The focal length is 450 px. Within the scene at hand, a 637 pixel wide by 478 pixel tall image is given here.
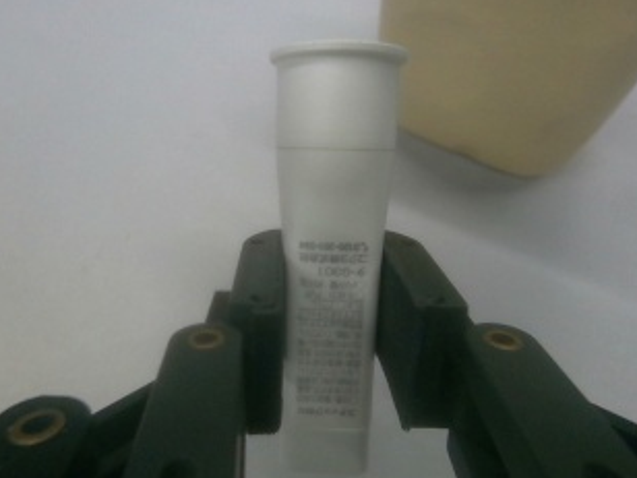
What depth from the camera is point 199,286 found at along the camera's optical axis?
175mm

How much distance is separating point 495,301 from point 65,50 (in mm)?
247

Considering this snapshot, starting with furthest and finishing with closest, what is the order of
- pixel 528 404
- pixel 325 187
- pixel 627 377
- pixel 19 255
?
pixel 19 255
pixel 627 377
pixel 325 187
pixel 528 404

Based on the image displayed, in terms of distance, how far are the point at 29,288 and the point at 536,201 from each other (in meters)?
0.209

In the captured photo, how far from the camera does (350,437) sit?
0.288 ft

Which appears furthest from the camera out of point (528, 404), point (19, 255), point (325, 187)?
point (19, 255)

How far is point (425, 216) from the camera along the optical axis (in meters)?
0.183

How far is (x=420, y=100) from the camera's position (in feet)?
0.552

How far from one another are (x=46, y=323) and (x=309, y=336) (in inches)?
5.42

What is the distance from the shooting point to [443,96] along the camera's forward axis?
16.1 cm

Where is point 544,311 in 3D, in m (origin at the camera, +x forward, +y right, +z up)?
(0.166, 0.080, -0.026)

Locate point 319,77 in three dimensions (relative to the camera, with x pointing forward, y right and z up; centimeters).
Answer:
(7.6, 0.0, 2.7)

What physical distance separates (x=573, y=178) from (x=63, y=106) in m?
0.238

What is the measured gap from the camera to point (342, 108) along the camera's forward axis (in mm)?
77

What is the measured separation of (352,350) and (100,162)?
16.9 cm

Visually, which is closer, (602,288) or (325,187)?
(325,187)

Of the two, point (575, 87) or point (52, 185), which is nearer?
point (575, 87)

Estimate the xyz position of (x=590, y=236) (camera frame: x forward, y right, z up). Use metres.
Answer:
(0.177, 0.103, 0.001)

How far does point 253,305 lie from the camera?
0.239 ft

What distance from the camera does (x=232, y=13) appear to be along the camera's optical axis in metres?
0.238

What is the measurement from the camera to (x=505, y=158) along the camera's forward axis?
0.173m

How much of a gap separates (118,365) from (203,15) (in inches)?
7.30

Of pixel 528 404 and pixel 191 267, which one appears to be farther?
pixel 191 267
